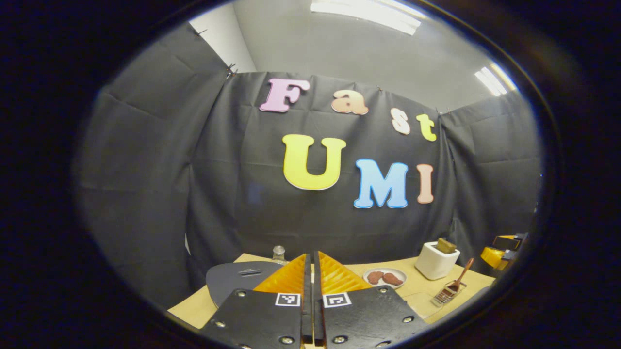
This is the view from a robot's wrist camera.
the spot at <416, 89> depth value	149.3 cm
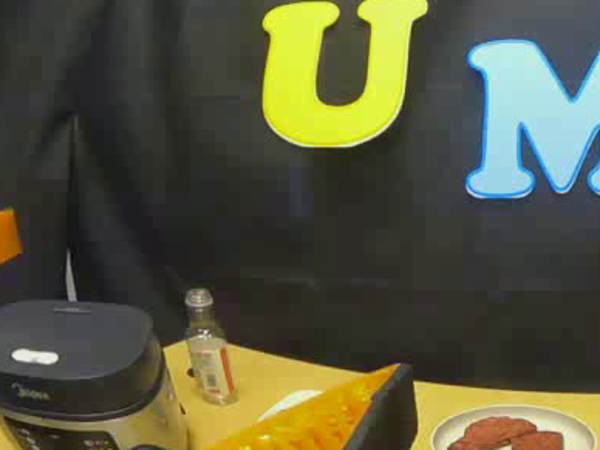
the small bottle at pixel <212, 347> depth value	70.4 cm
